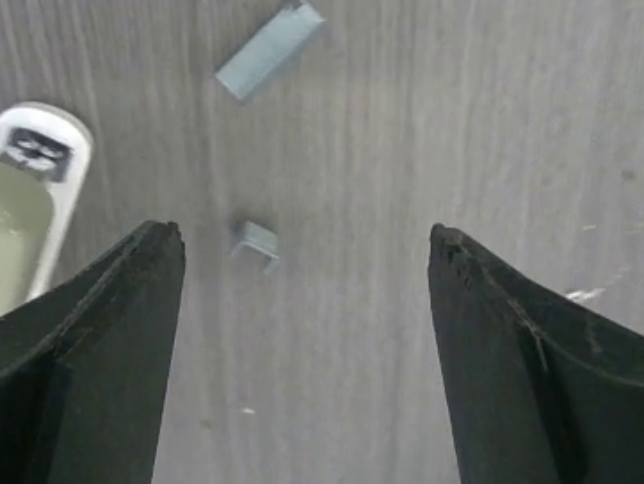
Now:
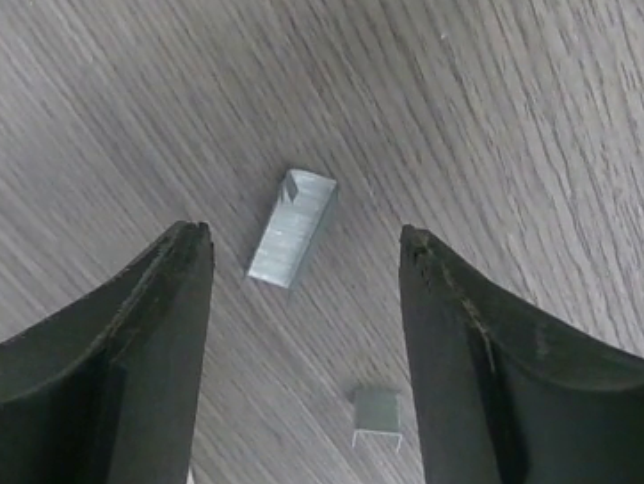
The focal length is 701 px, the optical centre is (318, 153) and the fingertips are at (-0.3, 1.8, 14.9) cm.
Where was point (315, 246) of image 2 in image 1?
[279, 70]
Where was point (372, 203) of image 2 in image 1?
[340, 51]
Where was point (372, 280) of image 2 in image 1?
[307, 118]
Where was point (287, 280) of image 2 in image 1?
[241, 93]
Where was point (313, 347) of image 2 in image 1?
[230, 167]
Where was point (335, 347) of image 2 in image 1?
[249, 173]
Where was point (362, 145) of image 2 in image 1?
out of view
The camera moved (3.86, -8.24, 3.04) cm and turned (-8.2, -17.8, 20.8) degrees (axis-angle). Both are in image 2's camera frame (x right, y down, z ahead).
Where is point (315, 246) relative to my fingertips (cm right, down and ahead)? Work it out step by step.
In image 1: (279, 70)
Lens distortion: small
With the camera's turn undone = (279, 70) rotated by (8.2, 17.8, -20.8) degrees = (450, -56)
Disparity in y = -56 - 246 = -302 px
Pixels from centre = -56 - 153 = -209 px
Depth = (focal length * move down - pixels from centre * move ahead) / disparity = (701 * (-8.24) - (-209) * 3.04) / (-302) = (-5776.24 - (-635.36)) / (-302) = -5140.88 / (-302) = 17.0 cm
Right of the camera = (x - centre x) * depth / focal length = (315 - 318) * 17.0 / 701 = -0.1 cm
Down from the camera = (y - centre y) * depth / focal length = (246 - 153) * 17.0 / 701 = 2.3 cm
From the fingertips = (right, down, depth) - fingertips = (-0.1, 2.3, 17.0) - (-0.3, 1.8, 14.9) = (0.2, 0.5, 2.1) cm
Would closing now pinch that exact spot? no
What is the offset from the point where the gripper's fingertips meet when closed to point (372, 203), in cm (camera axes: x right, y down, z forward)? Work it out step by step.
In image 1: (340, 51)
Lens distortion: small
With the camera's turn undone = (340, 51) rotated by (8.2, 17.8, -20.8) degrees = (506, -104)
Disparity in y = -104 - 203 = -307 px
Pixels from centre = -104 - 153 = -257 px
Depth = (focal length * move down - pixels from centre * move ahead) / disparity = (701 * (-8.24) - (-257) * 3.04) / (-307) = (-5776.24 - (-781.28)) / (-307) = -4994.96 / (-307) = 16.3 cm
Right of the camera = (x - centre x) * depth / focal length = (372 - 318) * 16.3 / 701 = 1.3 cm
Down from the camera = (y - centre y) * depth / focal length = (203 - 153) * 16.3 / 701 = 1.2 cm
From the fingertips = (right, down, depth) - fingertips = (1.3, 1.2, 16.3) - (-0.3, 1.8, 14.9) = (1.6, -0.6, 1.4) cm
Would closing now pinch that exact spot? maybe
